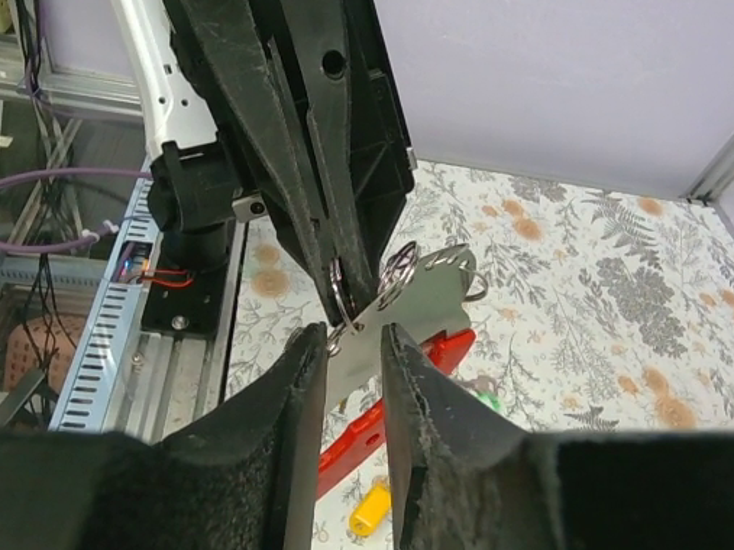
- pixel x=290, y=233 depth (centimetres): 22.2
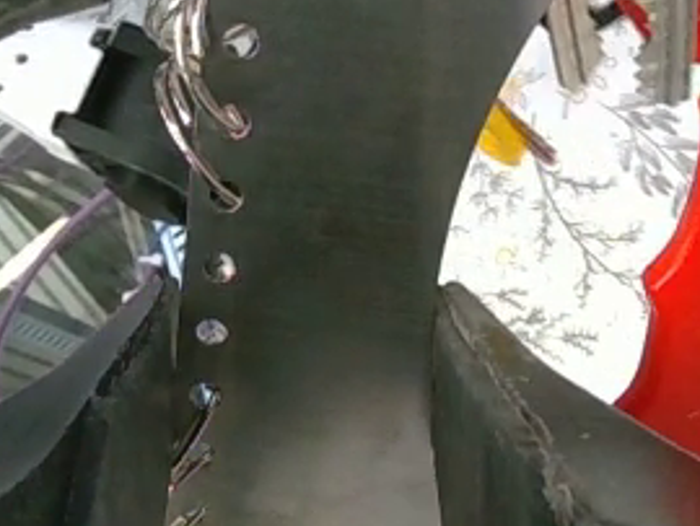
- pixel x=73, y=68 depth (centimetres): 47.1
